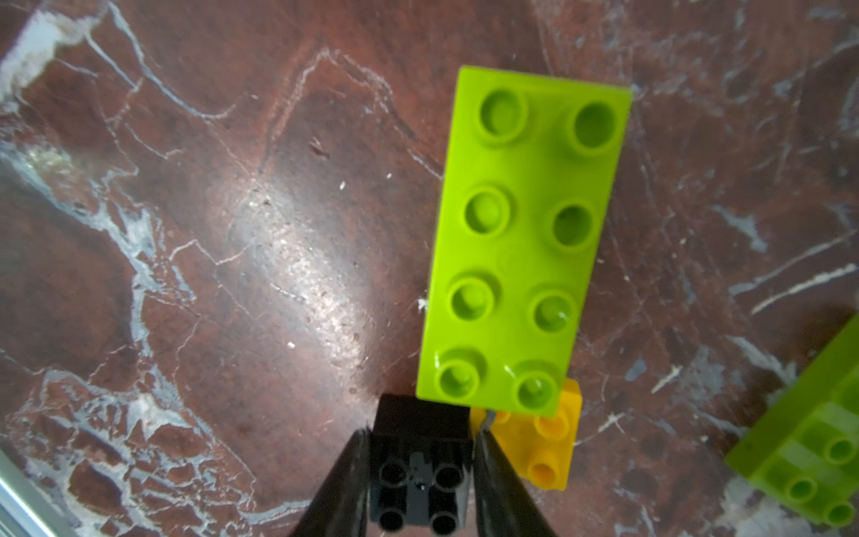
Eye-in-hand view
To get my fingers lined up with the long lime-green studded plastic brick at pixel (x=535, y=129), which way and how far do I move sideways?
Right 20 millimetres
